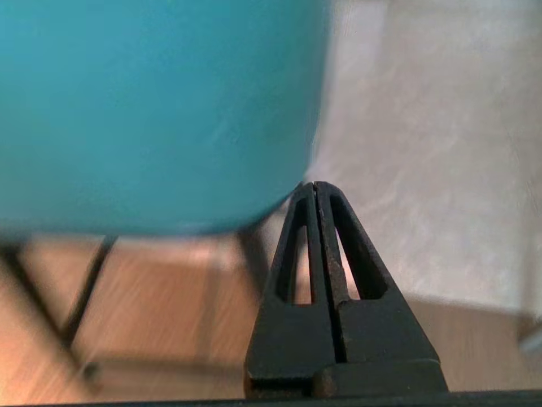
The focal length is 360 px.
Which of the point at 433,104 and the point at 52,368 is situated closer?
the point at 52,368

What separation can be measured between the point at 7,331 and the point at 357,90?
1252 mm

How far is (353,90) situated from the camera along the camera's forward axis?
1.345 metres

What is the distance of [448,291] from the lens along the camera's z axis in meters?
0.815

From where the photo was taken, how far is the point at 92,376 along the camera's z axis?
0.736 m

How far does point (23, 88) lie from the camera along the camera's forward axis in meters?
0.177

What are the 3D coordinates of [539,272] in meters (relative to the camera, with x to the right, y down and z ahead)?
(0.643, 0.164, 0.836)

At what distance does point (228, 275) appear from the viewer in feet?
2.837

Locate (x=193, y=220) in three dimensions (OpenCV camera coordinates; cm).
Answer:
(-5.4, 1.2, 26.1)

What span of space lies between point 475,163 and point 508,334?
53.1cm

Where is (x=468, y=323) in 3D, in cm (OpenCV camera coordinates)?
(42.9, 25.9, 76.5)

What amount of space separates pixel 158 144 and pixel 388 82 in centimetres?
134.1

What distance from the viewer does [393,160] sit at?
1.103 m

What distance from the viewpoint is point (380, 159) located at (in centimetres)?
110.5

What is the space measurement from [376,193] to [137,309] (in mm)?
681

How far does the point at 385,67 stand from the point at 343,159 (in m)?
0.564

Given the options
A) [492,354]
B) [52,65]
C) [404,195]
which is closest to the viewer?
[52,65]

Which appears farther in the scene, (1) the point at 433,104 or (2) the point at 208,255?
(1) the point at 433,104

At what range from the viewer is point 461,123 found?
1.198 meters

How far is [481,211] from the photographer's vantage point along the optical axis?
96.0cm

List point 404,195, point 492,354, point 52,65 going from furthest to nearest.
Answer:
point 404,195 → point 492,354 → point 52,65

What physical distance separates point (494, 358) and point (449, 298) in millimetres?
143
